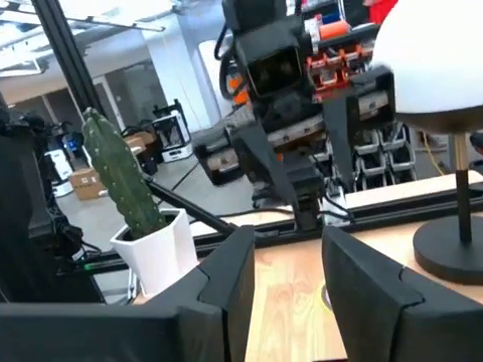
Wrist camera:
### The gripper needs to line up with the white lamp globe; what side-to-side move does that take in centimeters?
21.9 cm to the right, approximately.

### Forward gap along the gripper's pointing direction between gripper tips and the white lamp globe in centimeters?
28.0 cm from the fingertips.

